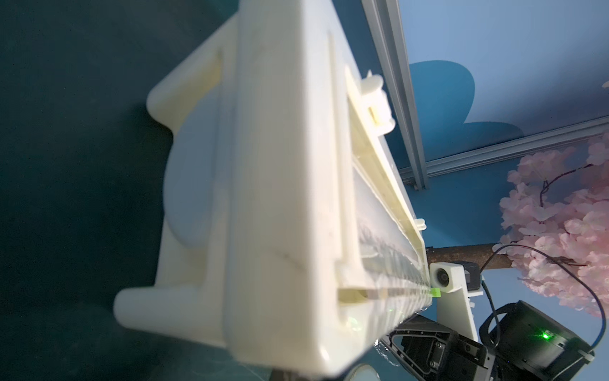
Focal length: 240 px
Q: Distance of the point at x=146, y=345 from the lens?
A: The camera sees the point at x=146, y=345 at a depth of 0.077 m.
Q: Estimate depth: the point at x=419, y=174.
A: The depth of the point at x=419, y=174 is 0.651 m.
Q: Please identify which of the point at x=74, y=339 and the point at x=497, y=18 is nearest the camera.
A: The point at x=74, y=339 and the point at x=497, y=18 differ in depth, and the closer of them is the point at x=74, y=339.
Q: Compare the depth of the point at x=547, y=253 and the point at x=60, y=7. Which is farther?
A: Of the point at x=547, y=253 and the point at x=60, y=7, the one sitting further away is the point at x=547, y=253.
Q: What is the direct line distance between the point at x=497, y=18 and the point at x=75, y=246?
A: The distance of the point at x=497, y=18 from the point at x=75, y=246 is about 0.466 m.
